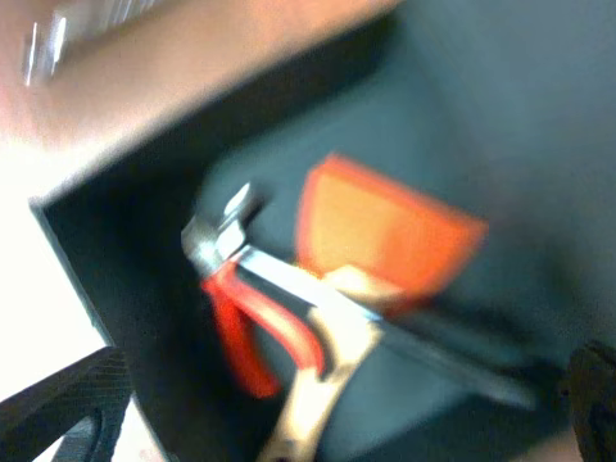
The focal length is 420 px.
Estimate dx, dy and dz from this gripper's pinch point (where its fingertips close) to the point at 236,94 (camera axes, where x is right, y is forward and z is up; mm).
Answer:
(-33, 81, 92)

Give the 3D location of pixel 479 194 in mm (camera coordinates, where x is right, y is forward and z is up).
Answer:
(105, 250, 22)

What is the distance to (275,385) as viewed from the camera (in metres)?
0.246

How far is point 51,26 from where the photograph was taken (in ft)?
0.829

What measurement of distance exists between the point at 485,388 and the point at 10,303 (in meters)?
0.281

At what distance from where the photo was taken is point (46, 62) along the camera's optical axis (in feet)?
0.829

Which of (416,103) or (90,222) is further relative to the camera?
(416,103)

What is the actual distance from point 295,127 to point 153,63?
9.5 cm

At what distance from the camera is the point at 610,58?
251 mm

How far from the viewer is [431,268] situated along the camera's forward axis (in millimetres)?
239

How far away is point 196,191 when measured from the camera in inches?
9.77

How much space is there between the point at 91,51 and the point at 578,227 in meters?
0.315

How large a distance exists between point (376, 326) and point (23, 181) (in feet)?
0.739

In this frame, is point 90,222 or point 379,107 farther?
point 379,107

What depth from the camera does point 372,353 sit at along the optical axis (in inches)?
9.73

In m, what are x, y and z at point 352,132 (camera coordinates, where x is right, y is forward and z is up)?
(0.027, 0.249, 0.059)

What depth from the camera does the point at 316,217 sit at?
0.795 ft

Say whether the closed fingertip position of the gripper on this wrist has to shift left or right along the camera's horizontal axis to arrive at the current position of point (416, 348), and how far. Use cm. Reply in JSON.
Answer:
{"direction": "right", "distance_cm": 6.1}

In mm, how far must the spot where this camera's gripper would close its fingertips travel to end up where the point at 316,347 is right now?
143

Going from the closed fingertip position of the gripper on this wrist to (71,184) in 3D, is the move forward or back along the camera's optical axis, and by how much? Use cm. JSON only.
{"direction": "forward", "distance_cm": 7.3}

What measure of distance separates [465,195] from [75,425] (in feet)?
0.749

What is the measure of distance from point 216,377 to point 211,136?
138 mm

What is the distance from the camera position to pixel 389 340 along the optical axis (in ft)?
0.795

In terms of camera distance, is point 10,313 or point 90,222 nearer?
point 90,222

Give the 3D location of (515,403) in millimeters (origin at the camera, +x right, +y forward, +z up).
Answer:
(111, 218, -92)
